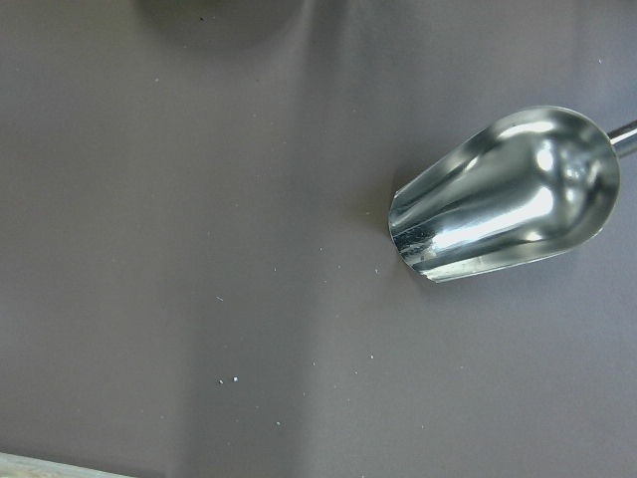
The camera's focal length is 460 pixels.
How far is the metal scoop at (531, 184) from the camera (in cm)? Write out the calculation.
Actual size ≈ 15.4 cm
Edge pixels: (389, 220), (618, 163)
Apparent size = sqrt((618 - 389)^2 + (220 - 163)^2) = 236 px
Distance = focal length * actual size / apparent size = 460 * 15.4 / 236 = 30.0 cm
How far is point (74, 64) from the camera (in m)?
0.36
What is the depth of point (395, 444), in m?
0.33
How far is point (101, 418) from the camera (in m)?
0.35
